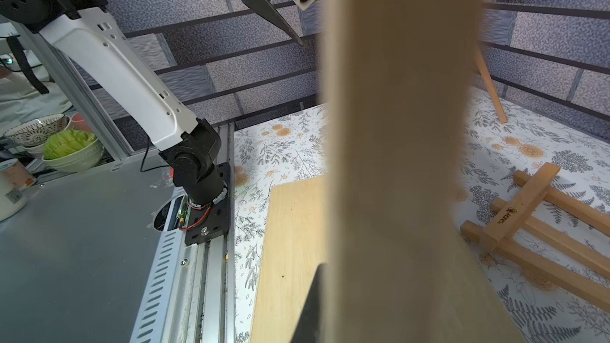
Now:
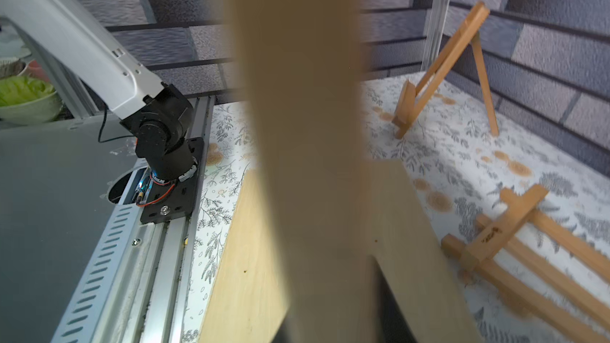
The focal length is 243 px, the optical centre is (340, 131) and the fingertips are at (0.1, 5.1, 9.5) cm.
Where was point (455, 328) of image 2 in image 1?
[482, 308]
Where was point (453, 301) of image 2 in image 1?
[478, 284]
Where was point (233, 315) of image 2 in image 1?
[277, 314]
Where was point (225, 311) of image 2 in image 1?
[270, 313]
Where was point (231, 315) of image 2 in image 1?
[275, 315]
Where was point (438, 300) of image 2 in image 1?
[463, 282]
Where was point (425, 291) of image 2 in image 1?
[450, 275]
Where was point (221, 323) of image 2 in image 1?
[268, 323]
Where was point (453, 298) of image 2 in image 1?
[478, 281]
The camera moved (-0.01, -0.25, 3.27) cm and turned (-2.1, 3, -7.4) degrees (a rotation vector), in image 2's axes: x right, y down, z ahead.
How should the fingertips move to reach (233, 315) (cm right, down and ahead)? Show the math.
Same point in image 1: (277, 314)
Lens distortion: small
Corrected for the turn = (277, 314) rotated by (2.1, -3, 7.4) degrees = (243, 293)
Parallax in y = 293 − 315 = -22 px
Pixels from centre = 293 − 131 = 162 px
Depth = (focal length × move down − pixels from centre × move ahead) / parallax = (243 × (-0.25) − 162 × 3.27) / (-22) = (-60.75 − 529.74) / (-22) = -590.49 / (-22) = 26.8 cm
Right of the camera ≈ -11.9 cm
Down from the camera ≈ 18.9 cm
From the fingertips = (right, down, depth) − fingertips = (-11.9, 18.9, 26.8) − (0.1, 5.1, 9.5) = (-12.0, 13.8, 17.3) cm
Between the fingers? no
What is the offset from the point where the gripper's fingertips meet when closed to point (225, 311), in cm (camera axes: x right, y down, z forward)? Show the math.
Same point in image 1: (270, 313)
Lens distortion: small, but non-square pixels can throw off triangulation
Estimated depth ≈ 27.1 cm
Right of the camera ≈ -12.9 cm
Down from the camera ≈ 18.8 cm
From the fingertips = (right, down, depth) − fingertips = (-12.9, 18.8, 27.1) − (0.1, 5.1, 9.5) = (-13.0, 13.7, 17.6) cm
Between the fingers? no
